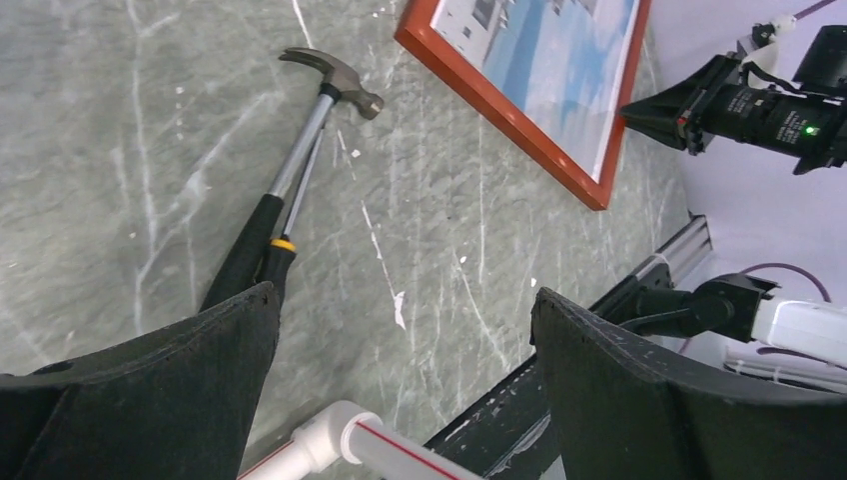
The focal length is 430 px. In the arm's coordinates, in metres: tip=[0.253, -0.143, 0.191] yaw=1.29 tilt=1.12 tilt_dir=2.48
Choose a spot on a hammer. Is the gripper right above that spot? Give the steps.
Hammer: at (254, 247)
Where the gripper would land: (252, 289)
Offset right in the image: about -0.005 m
Offset up in the image: about 0.027 m
Image right, in the arm's axes = (cos(yaw), sin(yaw)) = (cos(1.29), sin(1.29)) = (0.277, 0.961)
Image up, in the arm's axes = (-sin(yaw), cos(yaw)) = (-0.961, 0.277)
Move = offset right * image right + offset up * image up = -0.005 * (0.277, 0.961) + 0.027 * (-0.961, 0.277) = (-0.027, 0.003) m
Goal = tip + move = (0.253, -0.143) + (-0.027, 0.003) = (0.226, -0.140) m
Length of the move = sqrt((-0.027)^2 + 0.003^2) = 0.027 m
Lined up (within 0.02 m)? 0.027 >= 0.02, so no
